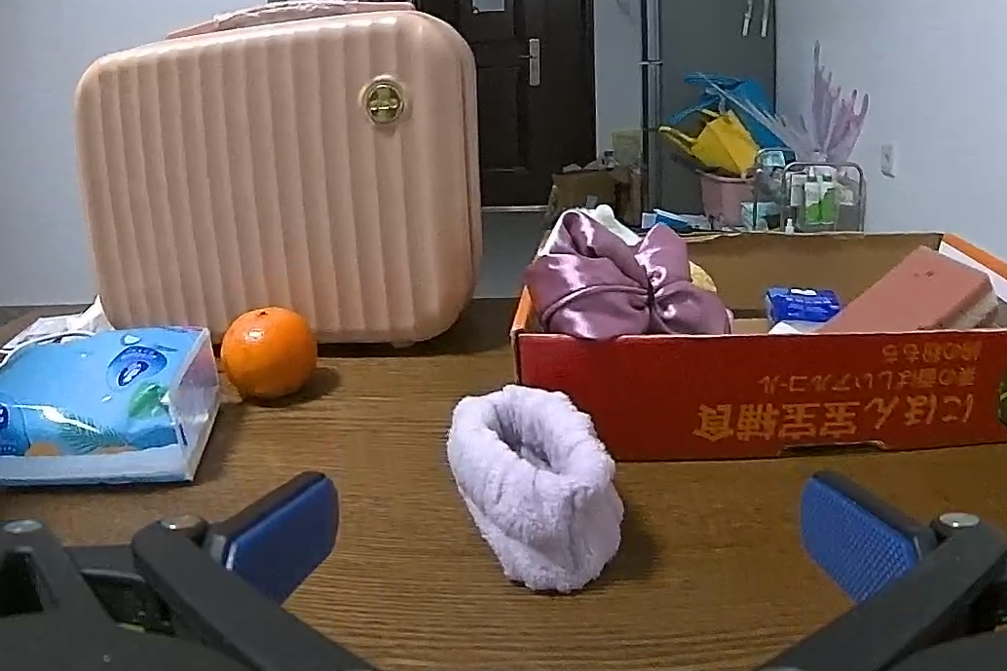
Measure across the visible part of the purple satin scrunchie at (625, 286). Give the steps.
Actual span ≈ 8.8 cm
Opposite edges: (525, 275), (694, 275)
Span in pixels = 694 - 525 = 169 px
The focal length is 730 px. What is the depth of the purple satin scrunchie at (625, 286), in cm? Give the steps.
Distance = focal length × actual span / span in pixels = 730 × 8.8 / 169 = 38.0 cm
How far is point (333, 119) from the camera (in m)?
0.45
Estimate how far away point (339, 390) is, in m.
0.46
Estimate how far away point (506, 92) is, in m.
4.69
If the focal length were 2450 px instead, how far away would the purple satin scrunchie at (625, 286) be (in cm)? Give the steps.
Distance = focal length × actual span / span in pixels = 2450 × 8.8 / 169 = 127.6 cm
